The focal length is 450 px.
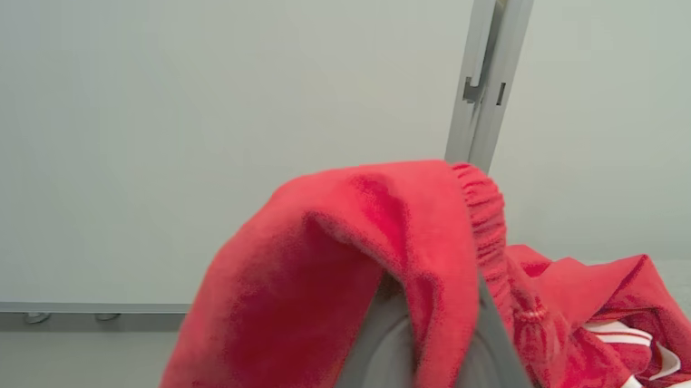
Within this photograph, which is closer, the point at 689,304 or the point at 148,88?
the point at 689,304

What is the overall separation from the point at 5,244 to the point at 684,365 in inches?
33.58

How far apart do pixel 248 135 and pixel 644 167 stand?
64.1 centimetres

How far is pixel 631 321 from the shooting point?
285 mm

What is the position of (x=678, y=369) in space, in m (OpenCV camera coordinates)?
(0.237, 0.126, 0.281)

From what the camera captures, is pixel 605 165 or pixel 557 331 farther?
pixel 605 165

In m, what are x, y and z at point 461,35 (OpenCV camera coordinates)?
(0.161, -0.220, 0.604)

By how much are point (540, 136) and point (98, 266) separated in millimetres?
715

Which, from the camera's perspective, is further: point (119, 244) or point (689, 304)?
point (119, 244)

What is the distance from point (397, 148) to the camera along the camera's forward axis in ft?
2.209

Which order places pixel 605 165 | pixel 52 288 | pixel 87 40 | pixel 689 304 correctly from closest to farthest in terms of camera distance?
pixel 689 304
pixel 87 40
pixel 605 165
pixel 52 288

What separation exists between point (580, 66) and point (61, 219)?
2.597 ft

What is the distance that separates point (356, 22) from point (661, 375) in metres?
0.517

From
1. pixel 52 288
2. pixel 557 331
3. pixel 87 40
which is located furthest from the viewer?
pixel 52 288

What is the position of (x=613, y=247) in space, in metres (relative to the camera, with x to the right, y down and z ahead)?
(0.496, 0.099, 0.759)

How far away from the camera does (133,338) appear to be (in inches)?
32.20

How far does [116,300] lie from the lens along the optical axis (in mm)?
771

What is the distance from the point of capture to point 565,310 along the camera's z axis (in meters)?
0.275

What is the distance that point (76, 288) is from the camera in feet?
2.484

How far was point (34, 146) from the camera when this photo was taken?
652mm

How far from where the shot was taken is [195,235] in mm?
724

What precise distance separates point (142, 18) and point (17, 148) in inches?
9.89

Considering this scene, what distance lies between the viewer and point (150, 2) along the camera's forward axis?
0.577 metres
